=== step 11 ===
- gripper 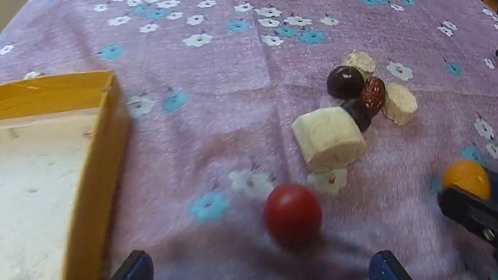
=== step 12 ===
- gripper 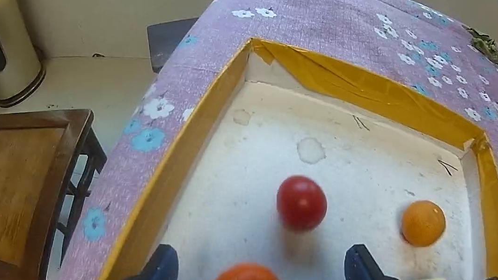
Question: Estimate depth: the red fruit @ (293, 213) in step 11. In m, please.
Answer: 0.14

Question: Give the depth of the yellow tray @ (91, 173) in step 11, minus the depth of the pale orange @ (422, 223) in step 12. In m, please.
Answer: -0.03

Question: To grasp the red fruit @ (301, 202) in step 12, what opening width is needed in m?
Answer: 0.03

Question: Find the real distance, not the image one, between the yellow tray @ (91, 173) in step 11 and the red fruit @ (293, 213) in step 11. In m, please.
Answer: 0.10

